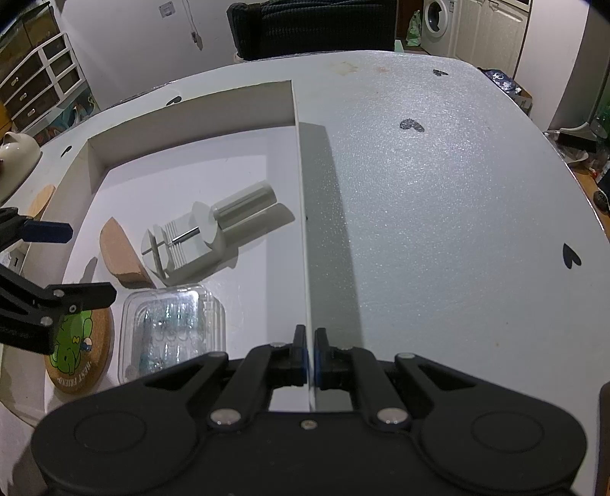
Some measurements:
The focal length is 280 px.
> Quick one: depth of the surface at <220, 129>? Reply in plain English.
The camera is 27.5 centimetres from the surface at <220, 129>.
> Need depth of the surface at <431, 169> from the camera. Reply in plain English.
Approximately 23.0 centimetres.
> From the surface at <318, 280>, how far is the surface at <261, 77>? Reply in plain English.
Straight line: 34.1 centimetres.
> Depth of the surface at <307, 134> from the viewer? Reply in plain English.
Depth: 26.6 centimetres.
> please estimate depth for the surface at <318, 280>
Reply in plain English.
Roughly 18.7 centimetres from the viewpoint.
> How far away does the surface at <496, 73> sit from the point where this was shot? Reply in plain English.
The camera is 105.8 centimetres from the surface at <496, 73>.
